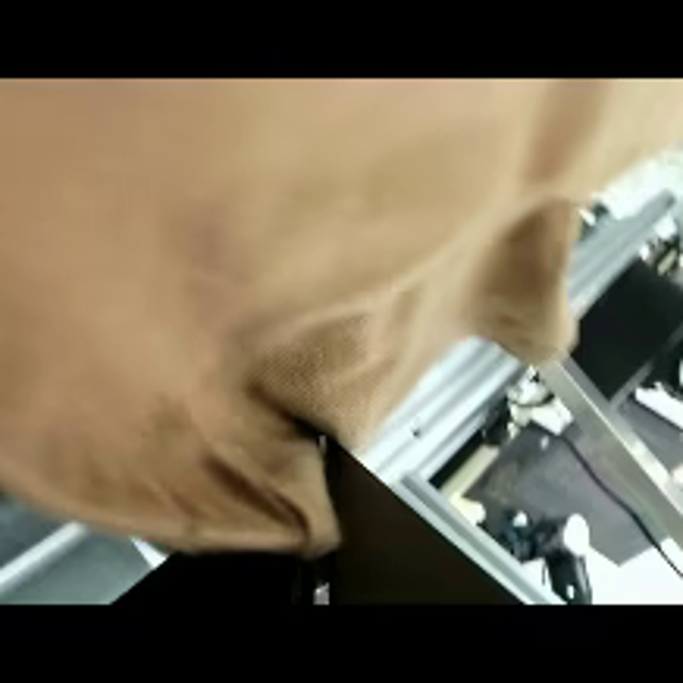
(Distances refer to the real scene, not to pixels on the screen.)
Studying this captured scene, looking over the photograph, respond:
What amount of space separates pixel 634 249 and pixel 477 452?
0.973 feet

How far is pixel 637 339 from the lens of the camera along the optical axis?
62.3 cm

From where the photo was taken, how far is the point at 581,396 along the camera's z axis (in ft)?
1.589

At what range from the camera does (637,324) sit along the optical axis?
62.3 cm

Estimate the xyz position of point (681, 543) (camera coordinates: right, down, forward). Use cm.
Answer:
(20.6, 12.3, 46.2)

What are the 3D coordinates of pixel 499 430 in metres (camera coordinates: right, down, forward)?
(0.148, 0.084, 0.707)

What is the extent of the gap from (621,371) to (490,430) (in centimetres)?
12.8

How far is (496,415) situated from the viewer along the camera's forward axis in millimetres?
674

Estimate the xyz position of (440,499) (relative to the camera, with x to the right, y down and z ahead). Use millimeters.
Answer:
(52, 84, 398)

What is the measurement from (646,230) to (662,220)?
54 mm

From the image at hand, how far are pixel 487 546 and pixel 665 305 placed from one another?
33.1 cm

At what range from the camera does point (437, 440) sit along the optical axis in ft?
1.467

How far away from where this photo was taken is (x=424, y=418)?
0.432 meters

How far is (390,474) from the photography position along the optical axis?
15.68 inches

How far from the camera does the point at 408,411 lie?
0.415 meters

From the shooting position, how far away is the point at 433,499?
0.395 meters
